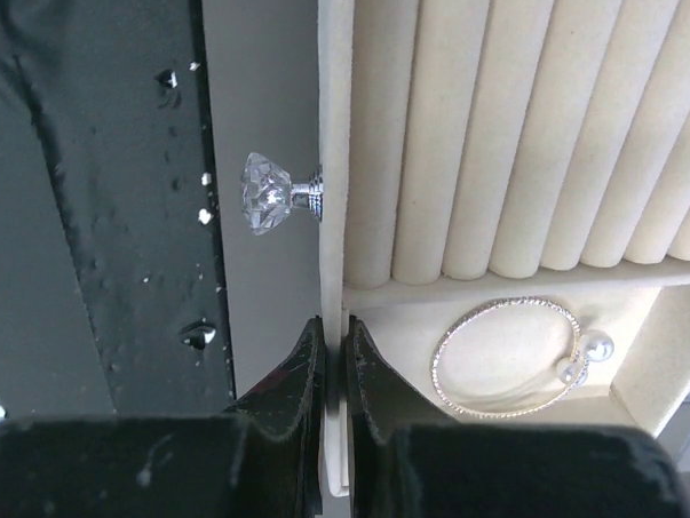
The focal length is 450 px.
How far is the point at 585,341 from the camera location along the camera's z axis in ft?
0.579

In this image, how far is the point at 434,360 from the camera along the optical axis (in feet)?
0.556

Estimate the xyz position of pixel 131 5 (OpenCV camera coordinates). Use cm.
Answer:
(-7.4, -8.8, 15.6)

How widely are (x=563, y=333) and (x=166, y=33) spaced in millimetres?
187

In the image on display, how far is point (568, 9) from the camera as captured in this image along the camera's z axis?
0.108 meters

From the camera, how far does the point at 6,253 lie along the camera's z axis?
19.0 cm

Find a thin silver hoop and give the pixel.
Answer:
(506, 357)

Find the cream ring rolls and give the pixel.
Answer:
[523,126]

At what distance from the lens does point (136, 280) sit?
0.207 m

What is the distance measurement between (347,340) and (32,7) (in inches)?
6.03

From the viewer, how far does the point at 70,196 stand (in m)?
0.183

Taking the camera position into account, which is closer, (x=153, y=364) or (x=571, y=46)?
(x=571, y=46)

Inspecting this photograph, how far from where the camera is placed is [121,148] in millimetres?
179

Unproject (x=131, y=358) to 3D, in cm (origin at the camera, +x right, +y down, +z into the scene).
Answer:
(-10.9, 5.1, 22.7)

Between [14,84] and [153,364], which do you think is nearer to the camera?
[14,84]

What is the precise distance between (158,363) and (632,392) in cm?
22.4

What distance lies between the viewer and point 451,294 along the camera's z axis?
138mm

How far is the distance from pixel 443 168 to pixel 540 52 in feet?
0.120

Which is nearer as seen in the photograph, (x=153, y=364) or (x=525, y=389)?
(x=525, y=389)
